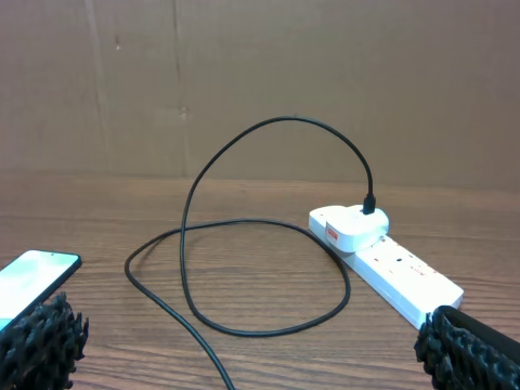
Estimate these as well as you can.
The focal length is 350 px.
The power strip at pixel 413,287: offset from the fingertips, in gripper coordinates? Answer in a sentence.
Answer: The hand-frame displacement from the fingertips to the power strip at pixel 413,287 is 0.146 m right, 0.152 m down and 0.199 m forward.
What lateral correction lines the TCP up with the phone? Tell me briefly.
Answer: For the phone: 0.255 m left.
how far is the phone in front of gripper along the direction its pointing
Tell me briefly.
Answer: Something like 0.198 m.
